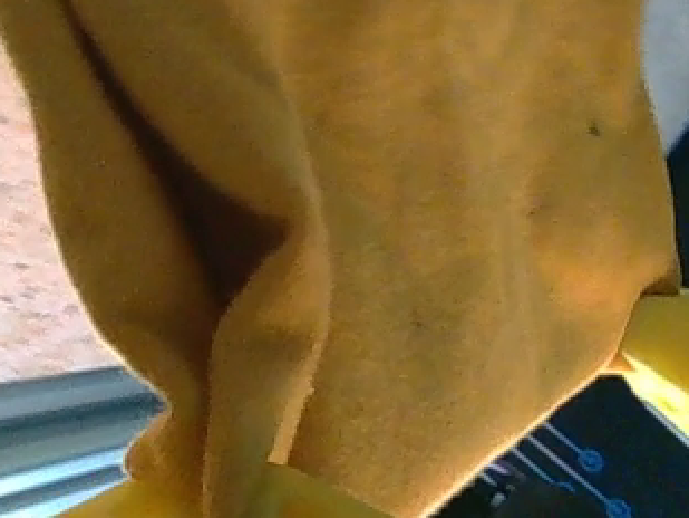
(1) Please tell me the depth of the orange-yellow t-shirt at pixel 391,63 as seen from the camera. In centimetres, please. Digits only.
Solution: 18.6
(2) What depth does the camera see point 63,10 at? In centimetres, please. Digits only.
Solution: 10.9
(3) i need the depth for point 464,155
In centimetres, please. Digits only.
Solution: 19.5
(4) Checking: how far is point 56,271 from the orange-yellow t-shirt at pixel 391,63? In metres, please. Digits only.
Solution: 0.098
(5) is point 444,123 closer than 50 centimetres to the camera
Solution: yep
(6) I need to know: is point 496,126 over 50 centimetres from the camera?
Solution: nope
